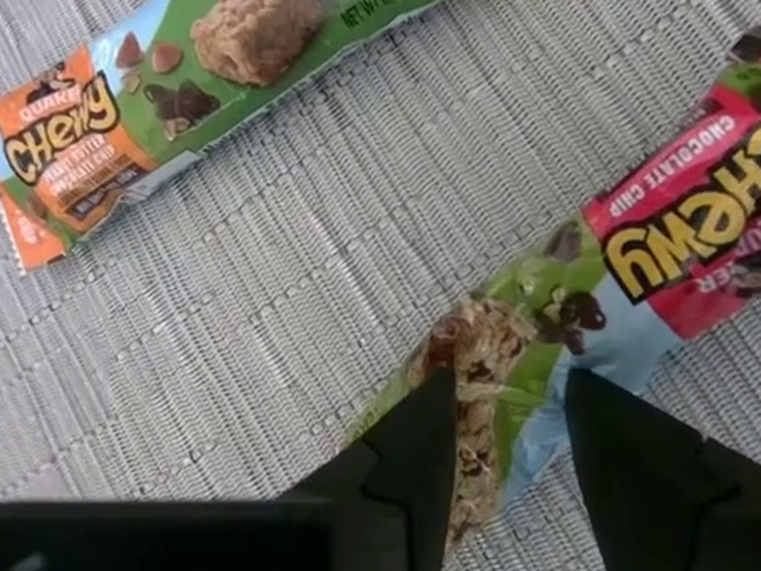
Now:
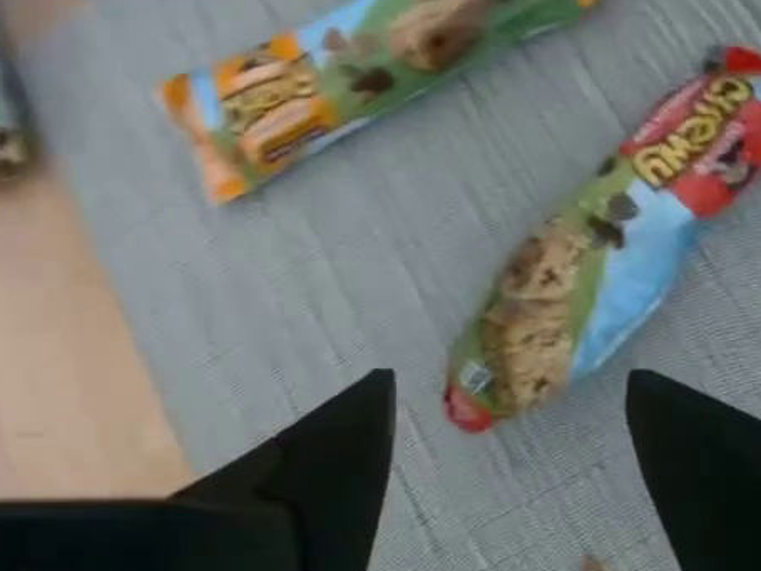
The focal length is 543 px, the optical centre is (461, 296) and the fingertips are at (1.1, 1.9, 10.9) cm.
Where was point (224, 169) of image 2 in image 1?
[32, 226]
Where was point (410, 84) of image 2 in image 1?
[238, 104]
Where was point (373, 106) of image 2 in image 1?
[196, 136]
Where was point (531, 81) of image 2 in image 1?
[403, 84]
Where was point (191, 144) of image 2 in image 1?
out of view
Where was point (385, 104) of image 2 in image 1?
[212, 132]
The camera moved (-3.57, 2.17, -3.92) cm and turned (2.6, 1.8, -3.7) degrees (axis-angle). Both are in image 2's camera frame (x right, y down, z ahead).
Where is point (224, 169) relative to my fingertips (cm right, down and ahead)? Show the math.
Same point in image 1: (32, 226)
Lens distortion: small
Without the rotation = (32, 226) rotated by (-2.6, -1.8, 3.7) degrees = (11, 221)
Parallax in x = 11 - 224 = -213 px
Pixels from centre = 11 - 461 = -450 px
Depth = (focal length × move right - pixels from centre × move ahead) / parallax = (543 × (-3.57) - (-450) × (-3.92)) / (-213) = (-1938.51 - 1764) / (-213) = -3702.51 / (-213) = 17.4 cm
Right of the camera = (x - centre x) × depth / focal length = (224 - 461) × 17.4 / 543 = -7.6 cm
Down from the camera = (y - centre y) × depth / focal length = (169 - 296) × 17.4 / 543 = -4.1 cm
From the fingertips = (right, down, depth) - fingertips = (-7.6, -4.1, 17.4) - (1.1, 1.9, 10.9) = (-8.7, -6.0, 6.5) cm
Between the fingers? no
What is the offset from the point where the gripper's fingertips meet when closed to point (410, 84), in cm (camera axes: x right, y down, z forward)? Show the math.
Same point in image 1: (238, 104)
Lens distortion: small
Without the rotation = (238, 104) rotated by (-2.6, -1.8, 3.7) degrees = (234, 115)
Parallax in x = 234 - 410 = -176 px
Pixels from centre = 234 - 461 = -227 px
Depth = (focal length × move right - pixels from centre × move ahead) / parallax = (543 × (-3.57) - (-227) × (-3.92)) / (-176) = (-1938.51 - 889.84) / (-176) = -2828.35 / (-176) = 16.1 cm
Right of the camera = (x - centre x) × depth / focal length = (410 - 461) × 16.1 / 543 = -1.5 cm
Down from the camera = (y - centre y) × depth / focal length = (84 - 296) × 16.1 / 543 = -6.3 cm
From the fingertips = (right, down, depth) - fingertips = (-1.5, -6.3, 16.1) - (1.1, 1.9, 10.9) = (-2.6, -8.2, 5.2) cm
Between the fingers? no
